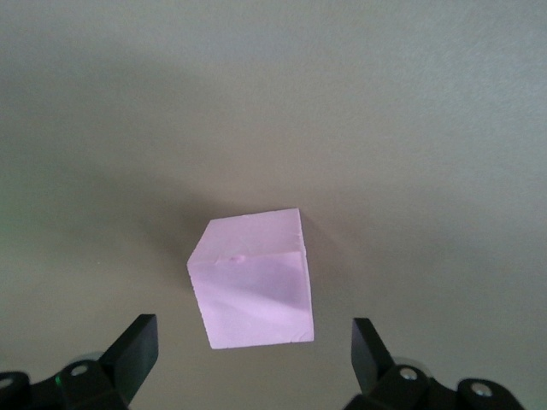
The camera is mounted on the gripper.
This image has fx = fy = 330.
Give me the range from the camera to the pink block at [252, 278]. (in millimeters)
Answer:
Estimated at 169 mm.
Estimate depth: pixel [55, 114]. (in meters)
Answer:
Somewhere near 0.207 m.
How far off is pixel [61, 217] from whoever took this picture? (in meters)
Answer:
I'd say 0.234 m.
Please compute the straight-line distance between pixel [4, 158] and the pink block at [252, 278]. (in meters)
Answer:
They're about 0.190 m apart.
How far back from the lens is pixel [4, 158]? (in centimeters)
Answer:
Around 22.0 cm.
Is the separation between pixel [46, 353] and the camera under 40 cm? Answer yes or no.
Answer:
yes
